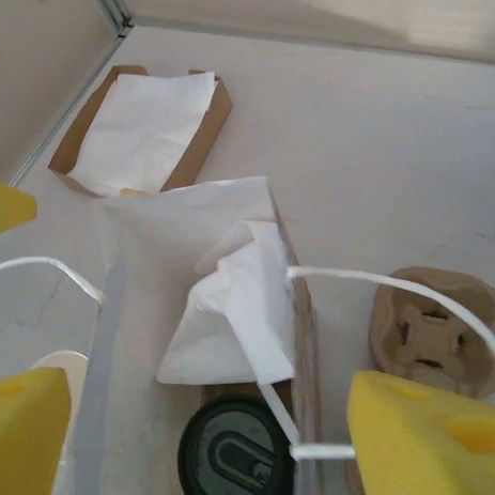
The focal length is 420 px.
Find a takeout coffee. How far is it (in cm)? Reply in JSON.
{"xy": [236, 454], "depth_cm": 29.2}
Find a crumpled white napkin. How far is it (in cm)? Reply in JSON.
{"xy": [232, 308], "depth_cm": 28.1}
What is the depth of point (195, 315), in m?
0.306
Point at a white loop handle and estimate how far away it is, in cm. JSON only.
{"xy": [400, 282], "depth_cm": 36.2}
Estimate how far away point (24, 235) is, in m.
0.656
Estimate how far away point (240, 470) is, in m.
0.287
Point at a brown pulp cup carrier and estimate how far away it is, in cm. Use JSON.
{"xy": [435, 328], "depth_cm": 38.8}
